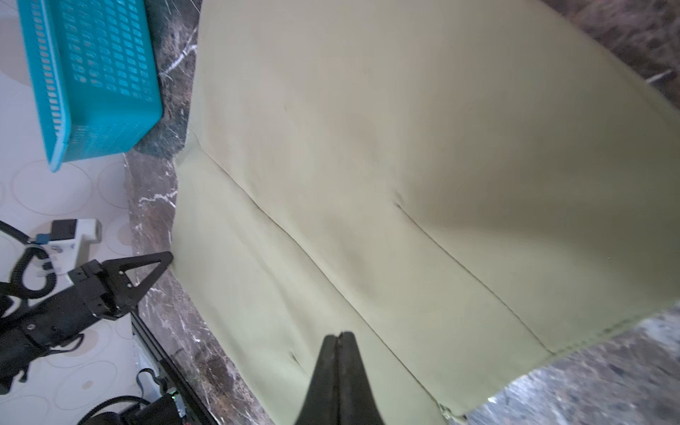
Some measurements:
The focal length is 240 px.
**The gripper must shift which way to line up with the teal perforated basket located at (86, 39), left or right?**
left

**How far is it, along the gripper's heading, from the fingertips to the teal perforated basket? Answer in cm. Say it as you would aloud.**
twenty-seven centimetres

